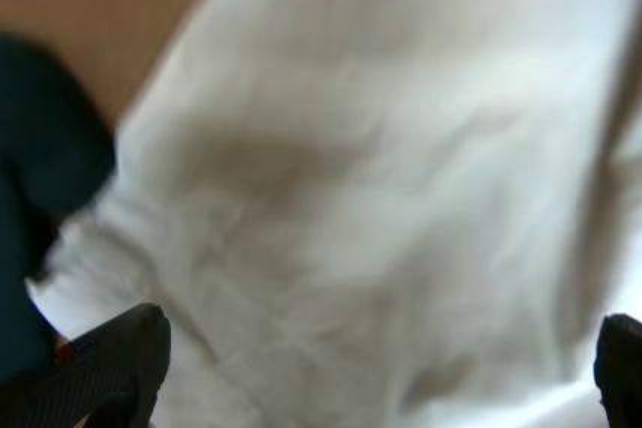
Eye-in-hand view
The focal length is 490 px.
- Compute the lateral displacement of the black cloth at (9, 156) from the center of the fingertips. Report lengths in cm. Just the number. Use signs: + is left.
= 13.7
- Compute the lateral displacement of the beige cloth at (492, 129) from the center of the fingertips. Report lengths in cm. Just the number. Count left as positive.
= -4.2
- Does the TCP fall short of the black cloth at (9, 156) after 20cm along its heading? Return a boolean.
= false
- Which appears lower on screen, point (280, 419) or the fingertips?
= point (280, 419)
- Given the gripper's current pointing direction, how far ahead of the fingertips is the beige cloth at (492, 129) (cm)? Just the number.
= 10.3
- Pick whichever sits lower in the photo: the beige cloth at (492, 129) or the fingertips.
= the fingertips
